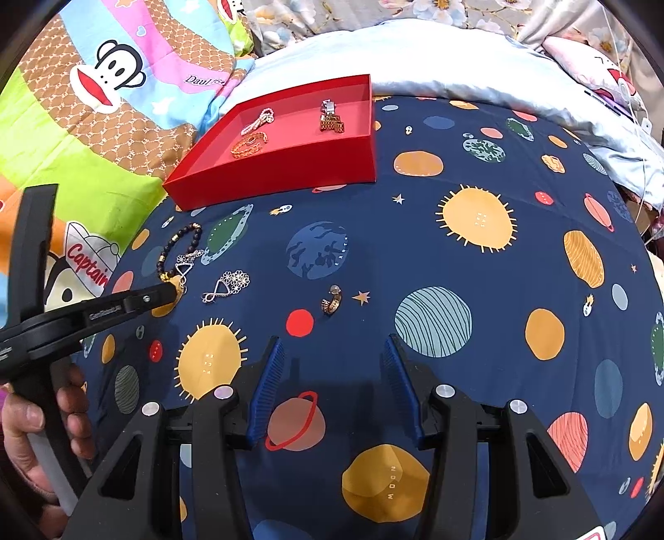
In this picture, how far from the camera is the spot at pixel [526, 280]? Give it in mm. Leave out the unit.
146
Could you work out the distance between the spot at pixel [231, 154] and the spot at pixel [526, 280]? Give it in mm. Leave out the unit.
397
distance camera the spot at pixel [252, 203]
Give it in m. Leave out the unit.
0.248
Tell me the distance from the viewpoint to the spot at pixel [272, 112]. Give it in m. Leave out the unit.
0.375
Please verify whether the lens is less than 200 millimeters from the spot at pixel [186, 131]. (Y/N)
N
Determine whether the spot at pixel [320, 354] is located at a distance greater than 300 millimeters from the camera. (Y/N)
N
